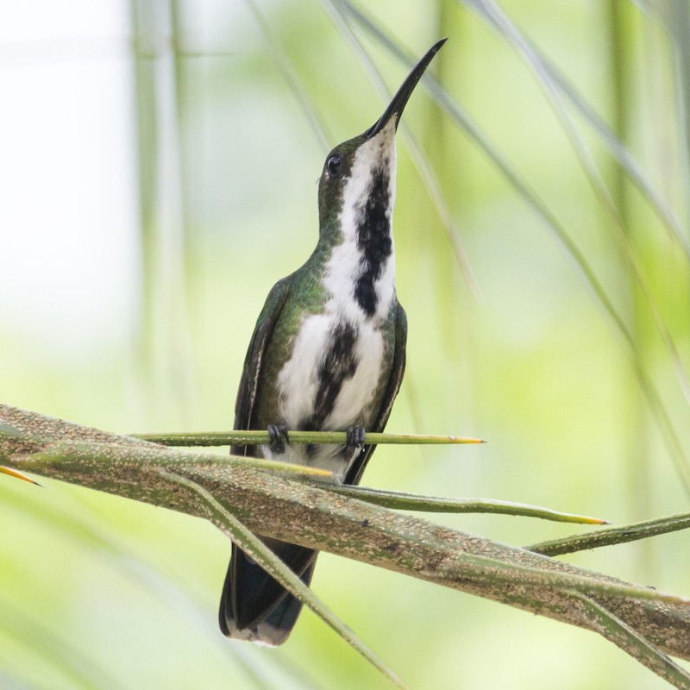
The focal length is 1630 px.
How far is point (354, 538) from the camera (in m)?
0.16
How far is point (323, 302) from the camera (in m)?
0.28
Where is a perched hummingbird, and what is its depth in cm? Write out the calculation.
Location: (326, 354)
Edges: (252, 639), (442, 40)
Size in pixels = sqrt((442 - 252)^2 + (639 - 40)^2) = 628 px
Physical size: about 11.0 cm
Depth = focal length * physical size / size in pixels = 1630 * 11.0 / 628 = 28.6 cm
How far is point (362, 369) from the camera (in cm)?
28.2
